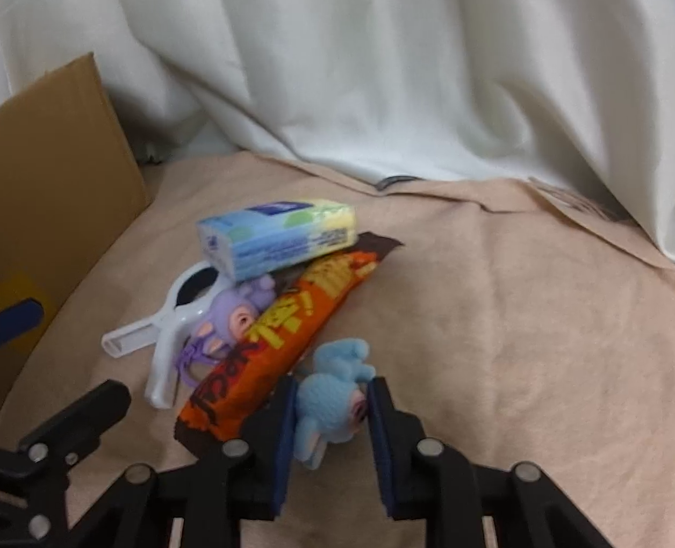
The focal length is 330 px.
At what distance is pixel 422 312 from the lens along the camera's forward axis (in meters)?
0.155

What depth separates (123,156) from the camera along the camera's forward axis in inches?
8.67

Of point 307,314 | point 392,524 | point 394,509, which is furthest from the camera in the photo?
point 307,314

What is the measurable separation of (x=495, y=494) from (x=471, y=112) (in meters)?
0.253

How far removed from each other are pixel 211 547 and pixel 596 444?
147 millimetres

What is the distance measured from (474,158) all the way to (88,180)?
0.307 m

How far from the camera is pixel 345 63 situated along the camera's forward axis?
0.209 m

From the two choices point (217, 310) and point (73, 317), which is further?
point (73, 317)

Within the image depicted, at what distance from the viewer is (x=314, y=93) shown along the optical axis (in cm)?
22.8

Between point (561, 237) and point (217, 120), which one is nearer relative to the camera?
point (561, 237)

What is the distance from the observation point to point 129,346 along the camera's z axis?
0.512 ft

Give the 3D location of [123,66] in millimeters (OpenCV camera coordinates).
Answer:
(-197, -200, 214)

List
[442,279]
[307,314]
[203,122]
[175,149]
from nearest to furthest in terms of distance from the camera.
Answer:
[307,314], [442,279], [203,122], [175,149]

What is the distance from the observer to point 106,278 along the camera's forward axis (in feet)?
0.664

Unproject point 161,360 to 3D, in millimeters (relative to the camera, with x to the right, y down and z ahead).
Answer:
(-85, 40, 138)

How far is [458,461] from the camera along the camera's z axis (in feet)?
0.221

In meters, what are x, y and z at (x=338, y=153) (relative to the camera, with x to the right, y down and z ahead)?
(0.001, -0.099, 0.259)

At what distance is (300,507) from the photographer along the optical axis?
0.100 meters

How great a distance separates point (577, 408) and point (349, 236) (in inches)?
5.45

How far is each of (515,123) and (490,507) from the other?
9.47 inches

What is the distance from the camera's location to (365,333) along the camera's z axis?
0.151 meters

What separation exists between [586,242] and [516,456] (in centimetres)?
15.3

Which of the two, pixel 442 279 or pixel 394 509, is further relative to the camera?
pixel 442 279
